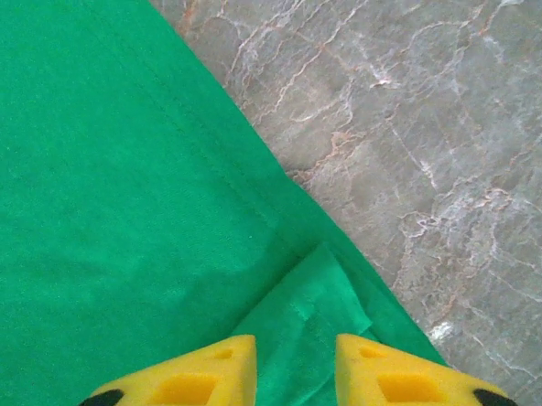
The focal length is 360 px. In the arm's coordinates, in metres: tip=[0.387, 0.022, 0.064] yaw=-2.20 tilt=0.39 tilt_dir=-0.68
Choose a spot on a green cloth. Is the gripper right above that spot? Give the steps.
Green cloth: pixel (158, 237)
Spot straight below the gripper: (294, 304)
Offset right in the image ≈ -0.051 m
Offset up in the image ≈ 0.025 m
Image right, in the arm's axes = (cos(yaw), sin(yaw)) = (cos(-2.20), sin(-2.20)) = (-0.589, -0.808)
Image up, in the arm's axes = (-sin(yaw), cos(yaw)) = (0.808, -0.589)
Move = offset right × image right + offset up × image up = -0.051 × (-0.589, -0.808) + 0.025 × (0.808, -0.589) = (0.050, 0.026) m
Target = tip + move = (0.387, 0.022) + (0.050, 0.026) = (0.437, 0.048) m
Length of the move = √(0.050² + 0.026²) = 0.056 m
Lined up (within 0.02 m)? 0.056 ≥ 0.02, so no
